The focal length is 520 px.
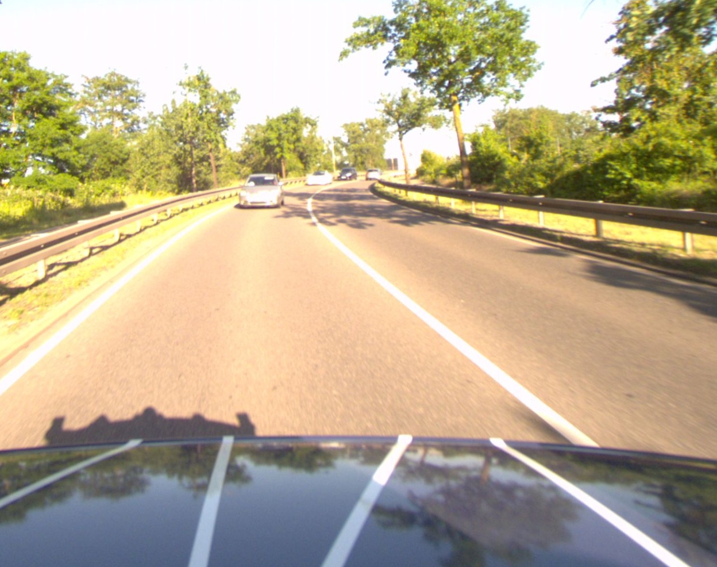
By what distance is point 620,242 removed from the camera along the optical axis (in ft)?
36.9

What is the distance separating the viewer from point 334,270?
29.0 ft

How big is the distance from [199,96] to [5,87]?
11823mm

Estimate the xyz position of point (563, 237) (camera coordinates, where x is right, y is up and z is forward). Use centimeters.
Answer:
(390, 102, 1183)

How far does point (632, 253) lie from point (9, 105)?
34.8 meters

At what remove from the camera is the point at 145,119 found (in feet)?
166

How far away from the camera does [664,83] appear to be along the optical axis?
16.9 m

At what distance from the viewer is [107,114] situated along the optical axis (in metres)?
47.2

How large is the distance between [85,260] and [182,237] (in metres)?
4.17

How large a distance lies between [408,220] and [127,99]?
42.1m

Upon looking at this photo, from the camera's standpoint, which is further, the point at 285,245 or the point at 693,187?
the point at 693,187

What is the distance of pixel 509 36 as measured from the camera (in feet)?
54.1

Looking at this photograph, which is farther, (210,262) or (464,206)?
(464,206)

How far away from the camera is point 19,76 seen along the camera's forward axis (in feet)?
84.6

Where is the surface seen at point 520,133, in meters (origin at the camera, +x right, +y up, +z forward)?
(9.35, 9.13, 33.64)

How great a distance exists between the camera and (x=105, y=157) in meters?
38.4

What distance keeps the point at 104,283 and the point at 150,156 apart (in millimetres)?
33186

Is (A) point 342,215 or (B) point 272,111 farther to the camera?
(B) point 272,111

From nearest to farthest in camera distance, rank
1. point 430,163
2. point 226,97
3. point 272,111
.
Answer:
1. point 226,97
2. point 430,163
3. point 272,111

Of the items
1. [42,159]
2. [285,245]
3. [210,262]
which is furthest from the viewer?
[42,159]

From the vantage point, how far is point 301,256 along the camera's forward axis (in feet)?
33.2

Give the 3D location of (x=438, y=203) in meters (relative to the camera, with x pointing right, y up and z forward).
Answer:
(2.75, 3.02, 20.49)

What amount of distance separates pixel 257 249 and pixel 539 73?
12549mm
